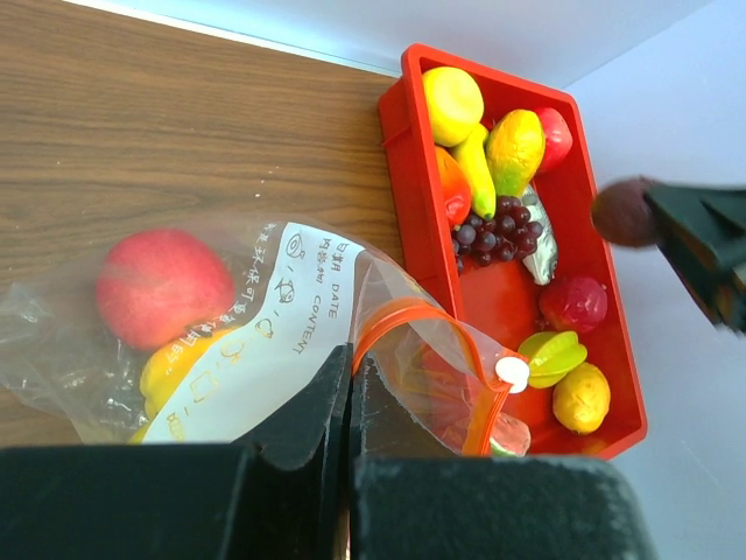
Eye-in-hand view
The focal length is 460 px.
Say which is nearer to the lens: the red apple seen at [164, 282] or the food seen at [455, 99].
the red apple
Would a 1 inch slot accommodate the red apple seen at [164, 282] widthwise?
no
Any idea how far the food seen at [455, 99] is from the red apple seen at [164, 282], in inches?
roughly 12.0 inches
